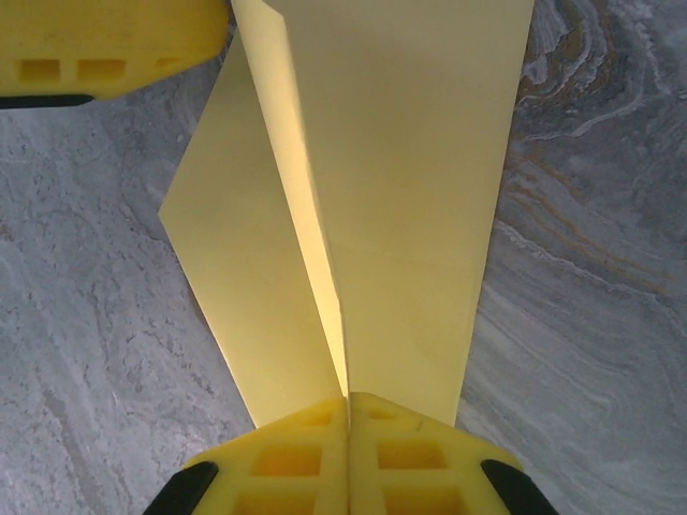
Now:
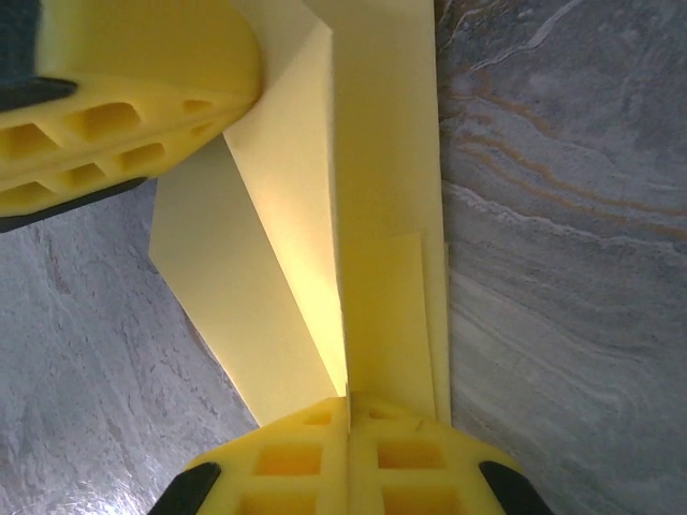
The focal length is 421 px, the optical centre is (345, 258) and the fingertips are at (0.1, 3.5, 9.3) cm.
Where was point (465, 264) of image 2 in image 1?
[502, 285]
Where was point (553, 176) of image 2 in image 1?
[579, 232]
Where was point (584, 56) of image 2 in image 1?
[610, 154]
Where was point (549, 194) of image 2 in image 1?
[574, 245]
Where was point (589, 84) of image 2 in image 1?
[612, 174]
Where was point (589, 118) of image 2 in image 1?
[609, 197]
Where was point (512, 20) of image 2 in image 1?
[561, 113]
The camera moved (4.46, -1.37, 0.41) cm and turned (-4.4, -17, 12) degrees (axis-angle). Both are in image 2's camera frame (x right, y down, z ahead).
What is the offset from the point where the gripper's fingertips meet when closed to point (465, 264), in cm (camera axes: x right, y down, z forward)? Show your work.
Same point in image 1: (502, 285)
Lens distortion: small
With the camera's turn undone = (502, 285) rotated by (4.4, 17, -12) degrees = (666, 201)
Parallax in x = 666 - 465 = 201 px
Pixels from centre = 666 - 345 = 321 px
Depth = (focal length · move right - pixels from centre · move ahead) / parallax = (421 · 4.46 - 321 · 0.41) / 201 = (1877.66 - 131.61) / 201 = 1746.05 / 201 = 8.7 cm
Right of the camera = (x - centre x) · depth / focal length = (465 - 345) · 8.7 / 421 = 2.5 cm
Down from the camera = (y - centre y) · depth / focal length = (264 - 258) · 8.7 / 421 = 0.1 cm
From the fingertips = (right, down, depth) - fingertips = (2.5, 0.1, 8.7) - (0.1, 3.5, 9.3) = (2.4, -3.4, -0.6) cm
Would the fingertips close on that exact spot? no
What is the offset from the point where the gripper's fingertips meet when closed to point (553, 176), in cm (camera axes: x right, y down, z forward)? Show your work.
Same point in image 1: (579, 232)
Lens distortion: small
With the camera's turn undone = (579, 232) rotated by (4.4, 17, -12) degrees = (768, 111)
Parallax in x = 768 - 553 = 215 px
Pixels from centre = 768 - 345 = 423 px
Depth = (focal length · move right - pixels from centre · move ahead) / parallax = (421 · 4.46 - 423 · 0.41) / 215 = (1877.66 - 173.43) / 215 = 1704.23 / 215 = 7.9 cm
Right of the camera = (x - centre x) · depth / focal length = (553 - 345) · 7.9 / 421 = 3.9 cm
Down from the camera = (y - centre y) · depth / focal length = (176 - 258) · 7.9 / 421 = -1.5 cm
From the fingertips = (right, down, depth) - fingertips = (3.9, -1.5, 7.9) - (0.1, 3.5, 9.3) = (3.8, -5.0, -1.4) cm
Would the fingertips close on that exact spot? no
